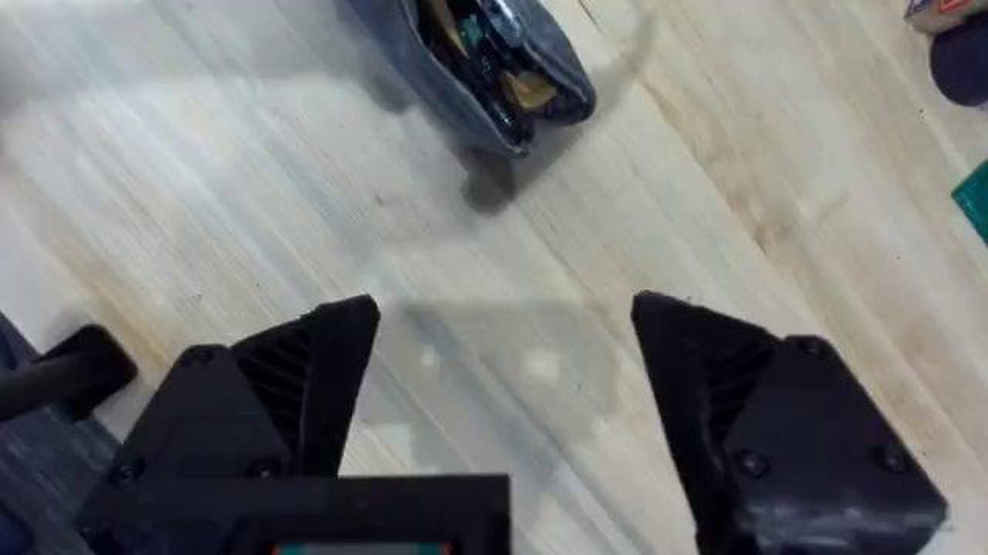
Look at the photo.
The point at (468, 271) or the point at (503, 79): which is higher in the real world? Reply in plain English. The one that's higher is the point at (503, 79).
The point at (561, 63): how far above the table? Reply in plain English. The point at (561, 63) is 78 mm above the table.
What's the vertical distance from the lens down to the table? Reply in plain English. The camera is 413 mm above the table.
